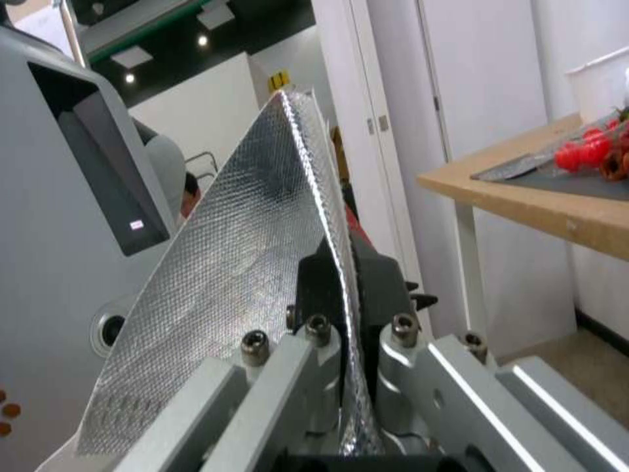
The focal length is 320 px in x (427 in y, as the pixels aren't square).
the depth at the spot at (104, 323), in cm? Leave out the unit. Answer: 25.6
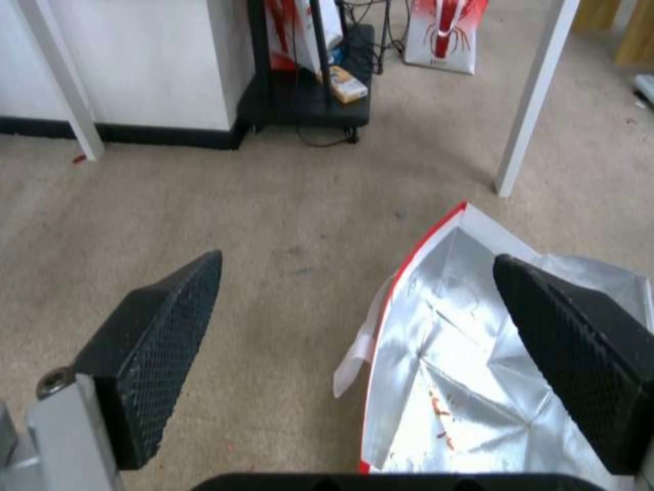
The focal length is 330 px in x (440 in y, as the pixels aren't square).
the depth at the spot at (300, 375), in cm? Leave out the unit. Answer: 60.7
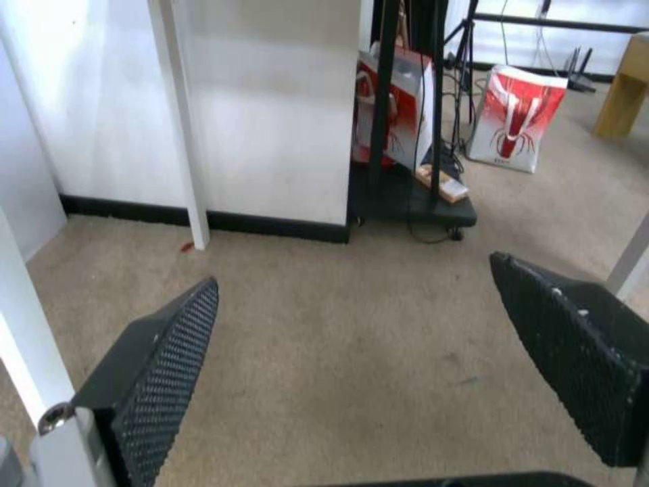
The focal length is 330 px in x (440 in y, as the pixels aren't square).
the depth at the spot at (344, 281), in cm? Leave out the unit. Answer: 92.1
